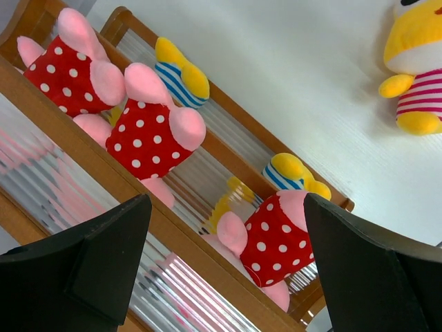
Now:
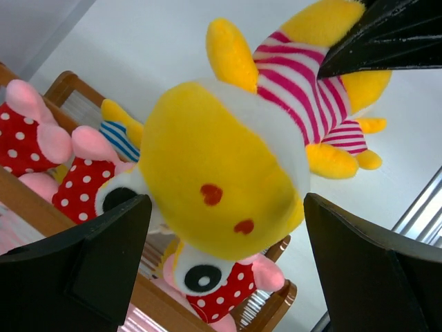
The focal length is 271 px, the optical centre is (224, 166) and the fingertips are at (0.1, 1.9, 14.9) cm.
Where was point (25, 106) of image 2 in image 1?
[78, 40]
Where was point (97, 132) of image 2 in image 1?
[151, 70]
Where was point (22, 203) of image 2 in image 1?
[74, 144]
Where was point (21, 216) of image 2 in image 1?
[73, 157]
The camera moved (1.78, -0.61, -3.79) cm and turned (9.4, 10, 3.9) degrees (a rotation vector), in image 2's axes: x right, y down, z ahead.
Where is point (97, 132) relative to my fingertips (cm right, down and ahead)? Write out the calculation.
In image 1: (151, 70)
Lens distortion: small
Without the rotation = (151, 70) rotated by (-9.4, -10, -3.9) degrees = (96, 120)
Disparity in y = 120 - 132 = -12 px
Pixels from centre = 120 - 166 = -46 px
Depth = (focal length * move down - pixels from centre * move ahead) / disparity = (271 * (-0.61) - (-46) * (-3.79)) / (-12) = (-165.31 - 174.34) / (-12) = -339.65 / (-12) = 28.3 cm
Right of the camera = (x - centre x) * depth / focal length = (97 - 224) * 28.3 / 271 = -13.3 cm
Down from the camera = (y - centre y) * depth / focal length = (132 - 166) * 28.3 / 271 = -3.6 cm
Offset = (right, down, depth) - fingertips = (-13.3, -3.6, 28.3) - (0.1, 1.9, 14.9) = (-13.4, -5.5, 13.4) cm
If I closed now, would that point be between the fingertips? no
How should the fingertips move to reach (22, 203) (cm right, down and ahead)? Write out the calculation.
In image 1: (74, 144)
Lens distortion: small, but the parallax is too slight for a reliable depth
Depth ~ 20.8 cm
Right of the camera ~ -15.8 cm
Down from the camera ~ 2.9 cm
Offset = (right, down, depth) - fingertips = (-15.8, 2.9, 20.8) - (0.1, 1.9, 14.9) = (-15.9, 1.0, 5.9) cm
If I closed now, would that point be between the fingertips? no
